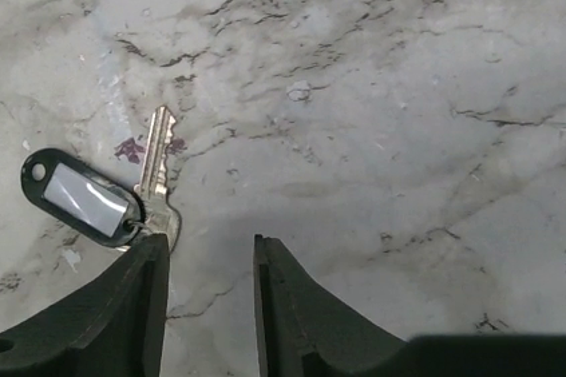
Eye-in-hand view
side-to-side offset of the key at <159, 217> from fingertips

1.9 centimeters to the left

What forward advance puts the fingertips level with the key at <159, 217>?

about 2.8 centimeters

